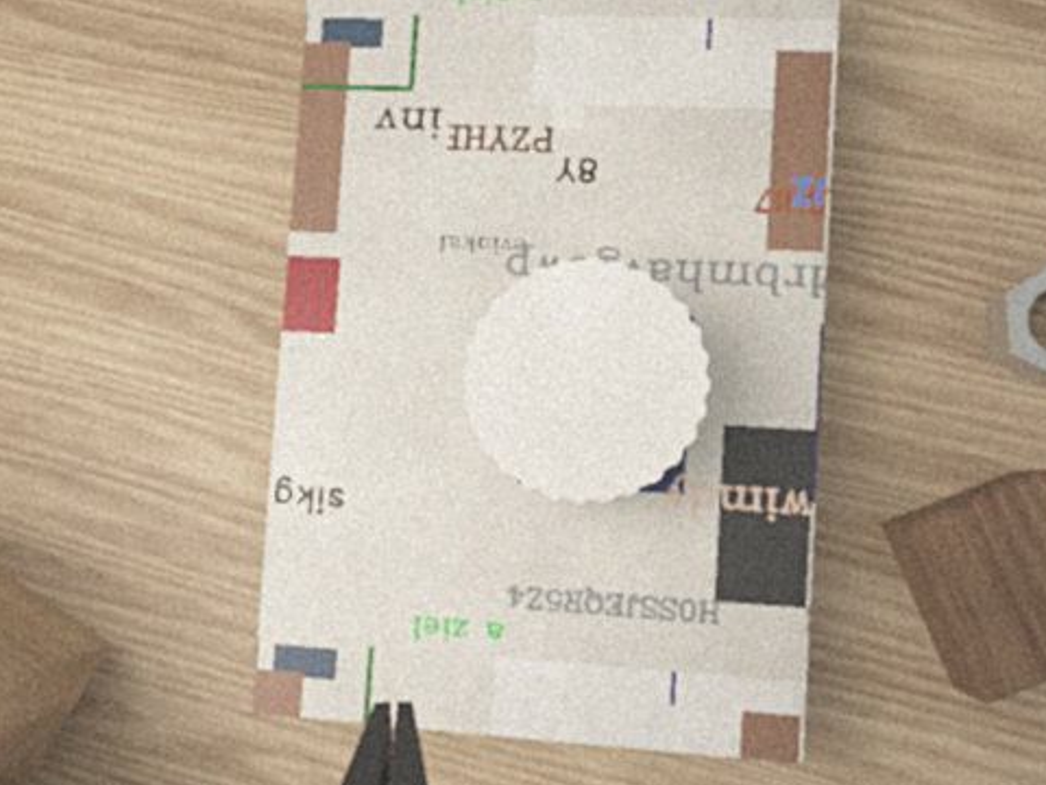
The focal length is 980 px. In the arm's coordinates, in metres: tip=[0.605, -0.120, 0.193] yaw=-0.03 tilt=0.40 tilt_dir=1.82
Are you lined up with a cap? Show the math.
Cap: at (585, 380)
Where the gripper would land: (468, 649)
Gap right in the picture ≈ 0.028 m
Gap up in the picture ≈ 0.060 m
Picture right, in the arm's axes = (cos(yaw), sin(yaw)) = (cos(-0.03), sin(-0.03)) = (1.000, -0.030)
Picture up, in the arm's axes = (-sin(yaw), cos(yaw)) = (0.030, 1.000)
Move = gap right · picture right + gap up · picture up = 0.028 · (1.000, -0.030) + 0.060 · (0.030, 1.000) = (0.030, 0.059) m
New position = tip + move = (0.605, -0.120) + (0.030, 0.059) = (0.635, -0.061) m
Distance to move = √(0.030² + 0.059²) = 0.066 m
Lined up (within 0.02 m)? 0.066 ≥ 0.02, so no
